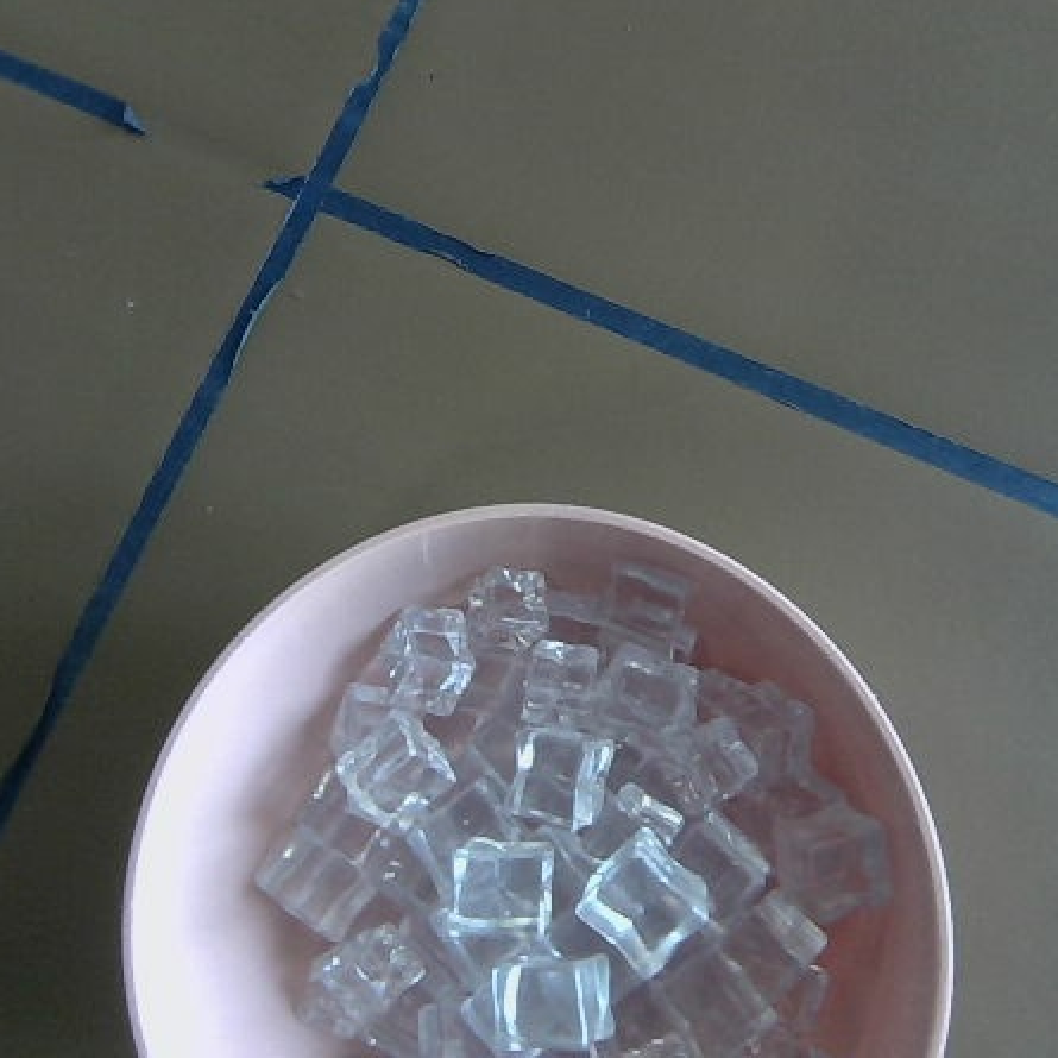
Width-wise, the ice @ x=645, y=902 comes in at 2.9 cm.
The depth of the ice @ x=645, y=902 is 29.5 cm.
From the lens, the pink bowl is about 30.1 cm away.
